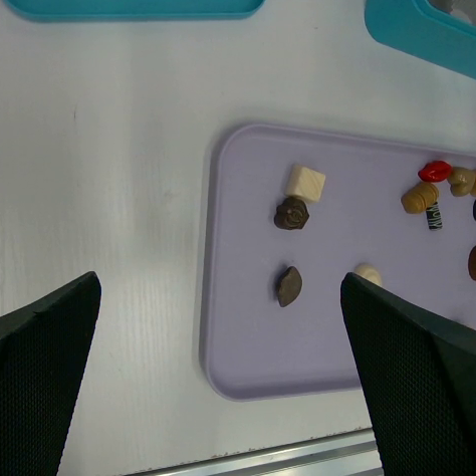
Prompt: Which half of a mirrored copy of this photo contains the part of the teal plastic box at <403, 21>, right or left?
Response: left

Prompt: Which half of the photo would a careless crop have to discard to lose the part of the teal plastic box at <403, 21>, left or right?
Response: right

